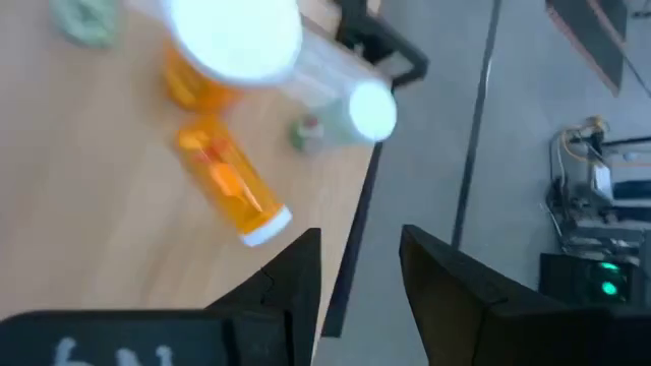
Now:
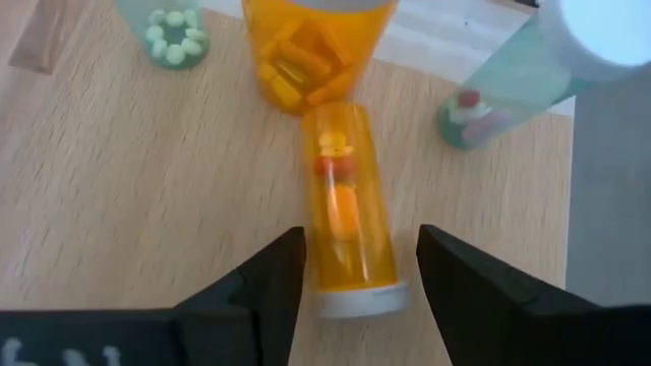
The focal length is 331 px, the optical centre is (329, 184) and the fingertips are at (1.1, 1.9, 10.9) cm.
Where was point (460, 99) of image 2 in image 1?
[305, 121]
